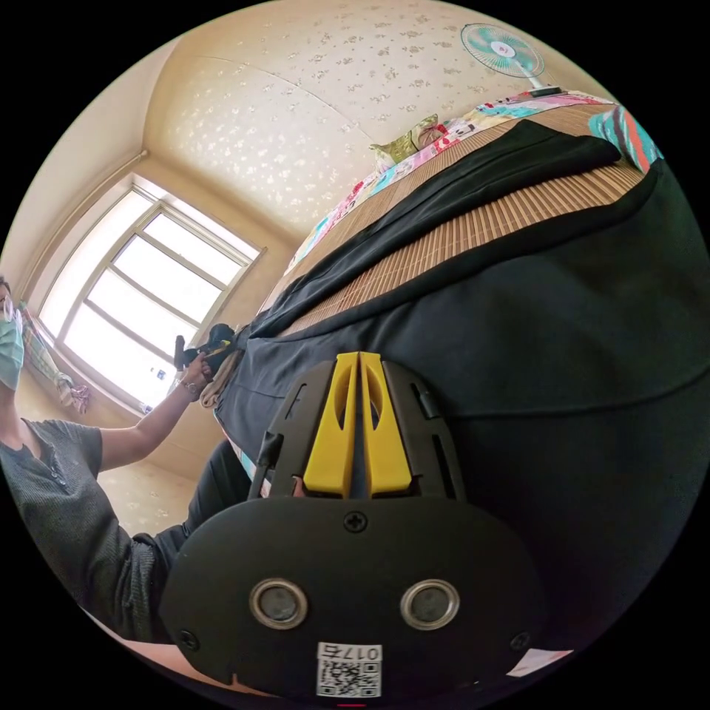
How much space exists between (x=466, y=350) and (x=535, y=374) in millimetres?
55

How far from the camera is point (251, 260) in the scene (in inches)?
83.63

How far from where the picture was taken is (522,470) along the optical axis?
82 millimetres

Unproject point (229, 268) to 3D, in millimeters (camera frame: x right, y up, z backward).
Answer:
(-1488, 1129, -2074)

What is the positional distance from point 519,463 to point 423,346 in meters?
0.119

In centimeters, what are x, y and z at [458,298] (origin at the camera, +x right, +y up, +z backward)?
(9.5, 5.8, -16.8)

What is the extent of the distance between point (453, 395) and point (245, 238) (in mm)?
2634

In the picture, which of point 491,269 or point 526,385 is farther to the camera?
point 491,269

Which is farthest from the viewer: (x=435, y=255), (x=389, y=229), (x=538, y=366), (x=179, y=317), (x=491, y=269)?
(x=179, y=317)

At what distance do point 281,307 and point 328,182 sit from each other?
5.417 feet

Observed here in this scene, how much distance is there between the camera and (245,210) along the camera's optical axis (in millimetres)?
1877

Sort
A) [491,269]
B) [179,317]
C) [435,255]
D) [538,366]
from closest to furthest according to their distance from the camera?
[538,366] → [491,269] → [435,255] → [179,317]

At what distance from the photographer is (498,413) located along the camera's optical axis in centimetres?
10.7

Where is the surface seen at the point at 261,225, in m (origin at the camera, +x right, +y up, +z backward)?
(-1.106, 1.639, -2.018)

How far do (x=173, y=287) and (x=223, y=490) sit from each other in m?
2.282

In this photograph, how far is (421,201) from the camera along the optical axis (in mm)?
335

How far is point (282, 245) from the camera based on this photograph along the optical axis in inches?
86.07

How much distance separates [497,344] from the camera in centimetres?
12.6

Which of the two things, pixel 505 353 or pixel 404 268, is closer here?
pixel 505 353

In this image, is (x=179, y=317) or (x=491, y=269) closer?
(x=491, y=269)

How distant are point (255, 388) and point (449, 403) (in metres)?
0.392

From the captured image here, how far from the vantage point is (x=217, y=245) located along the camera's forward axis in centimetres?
192.8

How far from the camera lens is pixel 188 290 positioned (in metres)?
1.743
